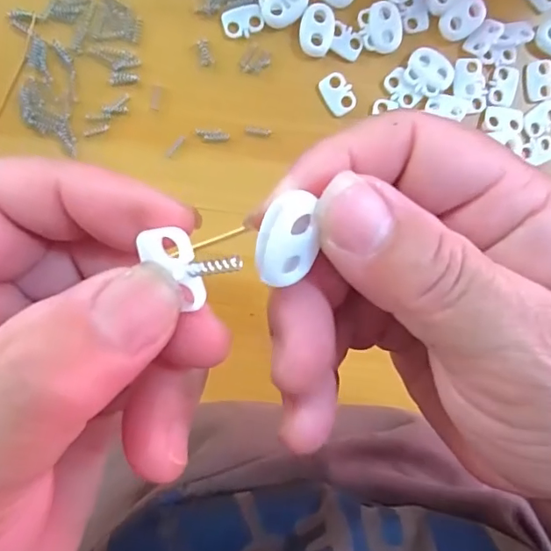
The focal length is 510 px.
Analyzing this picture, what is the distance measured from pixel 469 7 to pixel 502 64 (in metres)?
0.03

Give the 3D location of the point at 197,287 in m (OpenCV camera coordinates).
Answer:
(-0.016, 0.002, 0.103)

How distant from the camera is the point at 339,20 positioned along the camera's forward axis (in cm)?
23.1

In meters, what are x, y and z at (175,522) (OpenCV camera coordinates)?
(-0.034, 0.085, 0.175)

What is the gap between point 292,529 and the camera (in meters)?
0.17

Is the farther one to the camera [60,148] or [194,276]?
[60,148]

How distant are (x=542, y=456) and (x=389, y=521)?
7.8 centimetres

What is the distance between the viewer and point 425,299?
0.343 feet

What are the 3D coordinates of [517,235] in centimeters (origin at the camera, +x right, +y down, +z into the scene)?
(5.3, -0.9, 11.2)

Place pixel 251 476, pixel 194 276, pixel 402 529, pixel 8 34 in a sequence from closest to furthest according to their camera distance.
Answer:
pixel 194 276 → pixel 402 529 → pixel 251 476 → pixel 8 34

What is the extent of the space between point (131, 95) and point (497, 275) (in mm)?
185

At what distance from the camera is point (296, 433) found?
0.12 m

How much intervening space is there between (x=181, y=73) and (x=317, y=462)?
0.18m

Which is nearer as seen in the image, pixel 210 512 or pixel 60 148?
pixel 210 512

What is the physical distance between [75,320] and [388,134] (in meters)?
0.07

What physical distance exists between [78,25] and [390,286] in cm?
19.6

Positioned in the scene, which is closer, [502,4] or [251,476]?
[251,476]

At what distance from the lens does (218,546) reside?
0.17m

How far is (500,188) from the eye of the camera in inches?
4.38

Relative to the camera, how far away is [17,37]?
0.727 feet

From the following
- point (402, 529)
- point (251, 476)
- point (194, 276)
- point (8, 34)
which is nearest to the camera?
point (194, 276)

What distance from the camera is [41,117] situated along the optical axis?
22.5 centimetres

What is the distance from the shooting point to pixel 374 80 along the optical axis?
0.24 m
